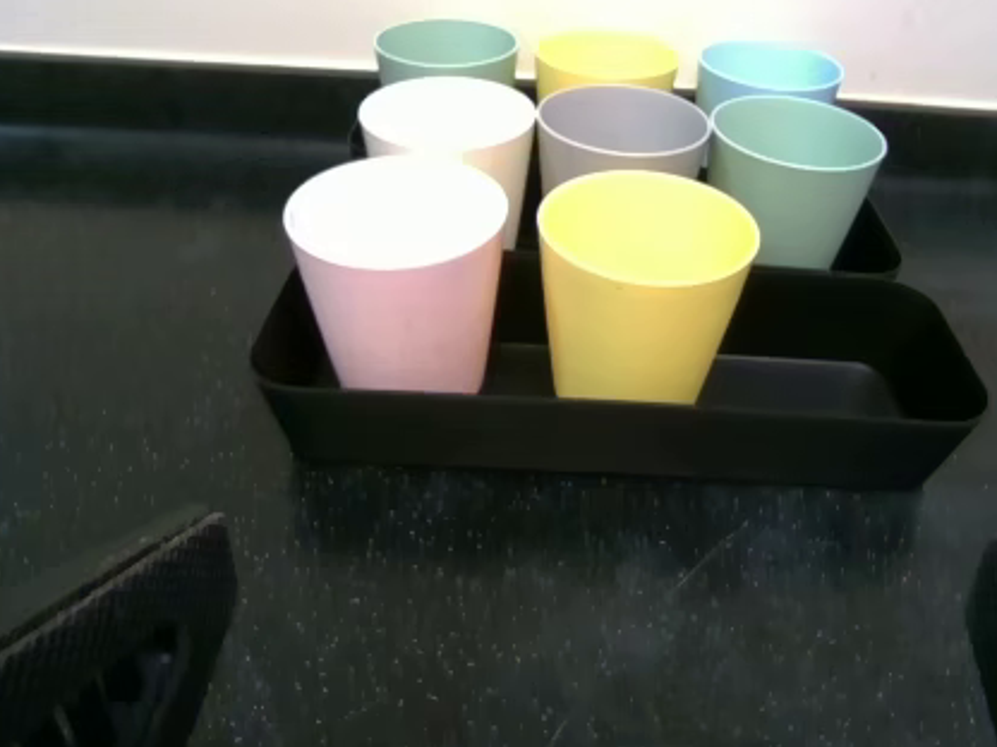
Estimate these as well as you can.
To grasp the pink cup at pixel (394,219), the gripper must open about 0.06 m.
